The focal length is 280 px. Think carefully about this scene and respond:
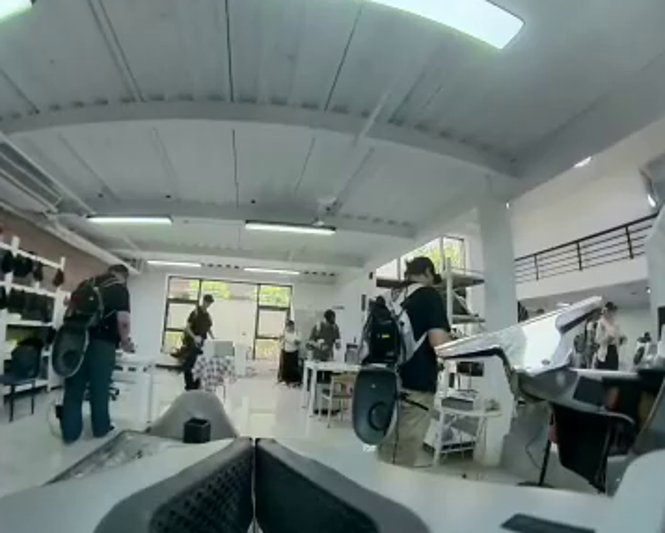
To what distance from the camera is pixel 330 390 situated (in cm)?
341.5

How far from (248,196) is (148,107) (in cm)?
181.5

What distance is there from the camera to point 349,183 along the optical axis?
3279 mm

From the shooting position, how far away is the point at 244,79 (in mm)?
1768

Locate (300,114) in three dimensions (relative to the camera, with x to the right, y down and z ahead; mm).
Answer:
(-195, -1174, 2069)

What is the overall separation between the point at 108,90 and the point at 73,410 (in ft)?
8.717

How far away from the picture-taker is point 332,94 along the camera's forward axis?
1994 mm

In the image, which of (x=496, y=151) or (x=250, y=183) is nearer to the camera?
(x=496, y=151)

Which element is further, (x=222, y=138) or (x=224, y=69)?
(x=222, y=138)

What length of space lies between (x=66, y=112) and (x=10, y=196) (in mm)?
1822

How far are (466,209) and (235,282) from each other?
418.0 centimetres

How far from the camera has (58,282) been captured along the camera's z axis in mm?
2654

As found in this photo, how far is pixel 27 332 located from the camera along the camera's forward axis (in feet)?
6.751

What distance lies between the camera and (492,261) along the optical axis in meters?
2.904

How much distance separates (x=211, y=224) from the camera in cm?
413.6

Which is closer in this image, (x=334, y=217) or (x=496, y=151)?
(x=496, y=151)

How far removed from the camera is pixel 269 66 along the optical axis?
66.47 inches

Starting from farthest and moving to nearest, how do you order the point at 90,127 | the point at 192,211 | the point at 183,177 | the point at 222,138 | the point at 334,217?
the point at 334,217
the point at 192,211
the point at 183,177
the point at 222,138
the point at 90,127

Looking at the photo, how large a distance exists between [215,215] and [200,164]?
0.961 metres

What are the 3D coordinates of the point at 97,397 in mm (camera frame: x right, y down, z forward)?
(-1925, 1108, 1650)

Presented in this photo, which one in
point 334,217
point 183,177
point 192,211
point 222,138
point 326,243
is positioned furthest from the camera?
point 326,243

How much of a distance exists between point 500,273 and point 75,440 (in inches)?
170.93

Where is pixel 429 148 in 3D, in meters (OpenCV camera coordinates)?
(0.831, -0.979, 2.351)
